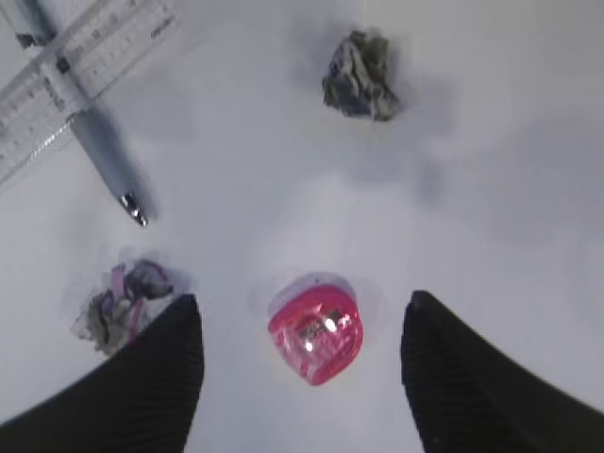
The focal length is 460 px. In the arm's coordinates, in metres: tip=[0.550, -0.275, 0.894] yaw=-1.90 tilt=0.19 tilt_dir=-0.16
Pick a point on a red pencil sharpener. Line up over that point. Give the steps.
Red pencil sharpener: pixel (315, 329)
Going straight down, the gripper lands at: (302, 213)
Error right in the image ≈ 0.005 m
Error up in the image ≈ -0.050 m
Image right, in the arm's axes = (cos(yaw), sin(yaw)) = (cos(-1.90), sin(-1.90)) = (-0.323, -0.946)
Image up, in the arm's axes = (-sin(yaw), cos(yaw)) = (0.946, -0.323)
Move = error right × image right + error up × image up = 0.005 × (-0.323, -0.946) + (-0.050) × (0.946, -0.323) = (-0.049, 0.011) m
Target = tip + move = (0.550, -0.275) + (-0.049, 0.011) = (0.501, -0.264) m
Length of the move = √((-0.049)² + 0.011²) = 0.050 m
Lined up before the move (within 0.02 m)? 0.050 ≥ 0.02, so no
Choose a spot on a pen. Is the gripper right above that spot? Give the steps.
Pen: pixel (34, 30)
Going straight down, the gripper lands at: (302, 213)
Error right in the image ≈ -0.115 m
Error up in the image ≈ 0.080 m
Image right, in the arm's axes = (cos(yaw), sin(yaw)) = (cos(-1.90), sin(-1.90)) = (-0.323, -0.946)
Image up, in the arm's axes = (-sin(yaw), cos(yaw)) = (0.946, -0.323)
Move = error right × image right + error up × image up = -0.115 × (-0.323, -0.946) + 0.080 × (0.946, -0.323) = (0.113, 0.083) m
Target = tip + move = (0.550, -0.275) + (0.113, 0.083) = (0.663, -0.192) m
Length of the move = √(0.113² + 0.083²) = 0.140 m
Lined up (within 0.02 m)? 0.140 ≥ 0.02, so no
